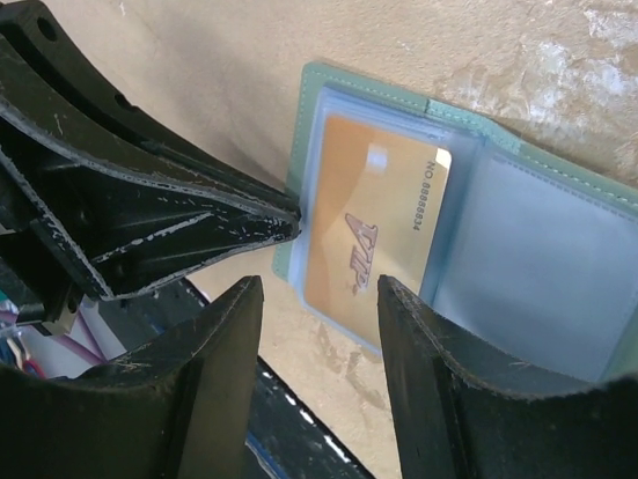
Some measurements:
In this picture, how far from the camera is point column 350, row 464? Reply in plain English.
I'd estimate 24.1 centimeters.

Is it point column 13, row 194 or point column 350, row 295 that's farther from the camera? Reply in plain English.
It would be point column 350, row 295.

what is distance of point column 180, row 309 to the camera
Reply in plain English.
About 32.0 centimeters.

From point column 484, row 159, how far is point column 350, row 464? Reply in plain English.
I get 18.0 centimeters.

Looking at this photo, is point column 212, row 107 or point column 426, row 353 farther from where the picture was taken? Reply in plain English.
Looks like point column 212, row 107.

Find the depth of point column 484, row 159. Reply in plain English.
Roughly 13.7 centimeters from the viewpoint.

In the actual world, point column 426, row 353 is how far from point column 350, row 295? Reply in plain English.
Around 10.3 centimeters.

